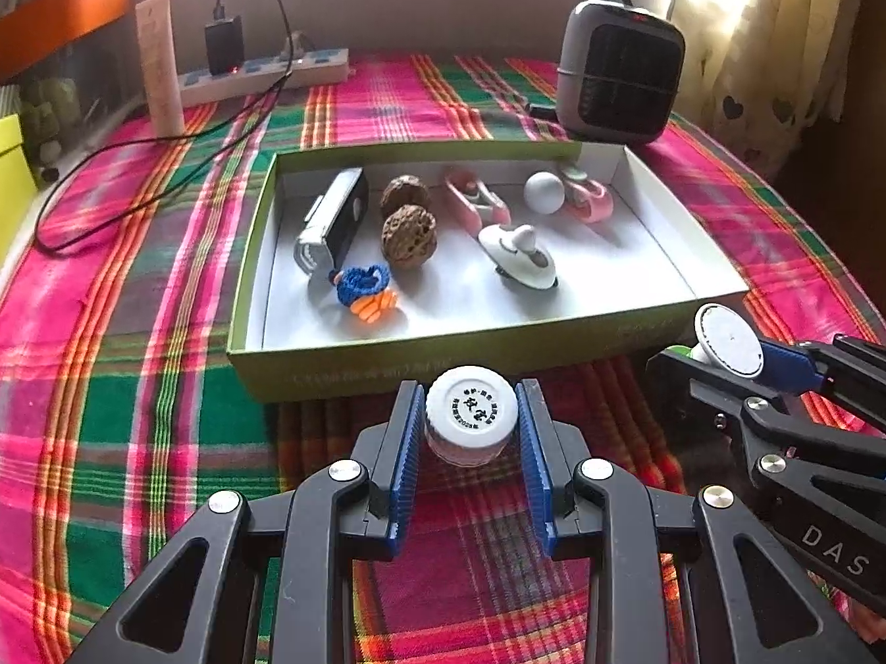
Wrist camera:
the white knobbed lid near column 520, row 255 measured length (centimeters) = 4
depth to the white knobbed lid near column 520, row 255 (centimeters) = 19
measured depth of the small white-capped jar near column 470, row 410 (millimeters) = 112
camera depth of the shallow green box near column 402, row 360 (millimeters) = 144
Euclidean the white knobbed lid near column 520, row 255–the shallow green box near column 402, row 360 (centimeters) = 8
